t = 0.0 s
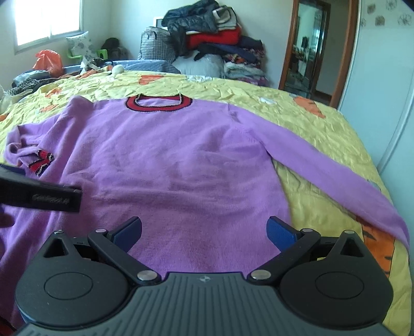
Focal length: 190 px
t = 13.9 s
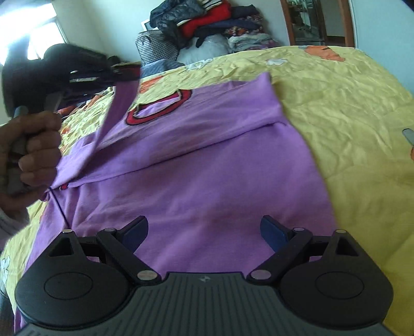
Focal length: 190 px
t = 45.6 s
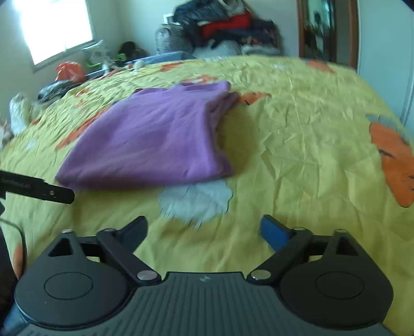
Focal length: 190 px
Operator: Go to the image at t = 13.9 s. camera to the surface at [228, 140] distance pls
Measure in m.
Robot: 0.243 metres from the camera.
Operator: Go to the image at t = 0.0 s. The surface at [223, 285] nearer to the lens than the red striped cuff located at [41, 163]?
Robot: Yes.
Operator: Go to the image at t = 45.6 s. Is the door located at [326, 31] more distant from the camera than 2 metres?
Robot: Yes.
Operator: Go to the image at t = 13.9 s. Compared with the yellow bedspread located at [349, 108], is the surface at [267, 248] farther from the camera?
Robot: No.
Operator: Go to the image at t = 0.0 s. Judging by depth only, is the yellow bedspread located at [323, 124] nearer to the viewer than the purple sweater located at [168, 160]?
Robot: No.
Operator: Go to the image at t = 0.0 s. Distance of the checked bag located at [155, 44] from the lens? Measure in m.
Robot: The camera is 1.596 metres from the checked bag located at [155, 44].
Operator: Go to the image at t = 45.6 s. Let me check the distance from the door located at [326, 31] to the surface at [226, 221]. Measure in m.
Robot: It comes to 4.438 metres.
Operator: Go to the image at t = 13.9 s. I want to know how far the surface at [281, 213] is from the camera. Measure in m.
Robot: Estimated at 0.150 metres.
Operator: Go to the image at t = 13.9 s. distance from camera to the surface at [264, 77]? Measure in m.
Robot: The camera is 0.287 metres from the surface at [264, 77].
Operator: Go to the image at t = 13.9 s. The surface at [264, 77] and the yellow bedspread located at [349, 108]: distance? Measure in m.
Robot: Roughly 0.149 metres.
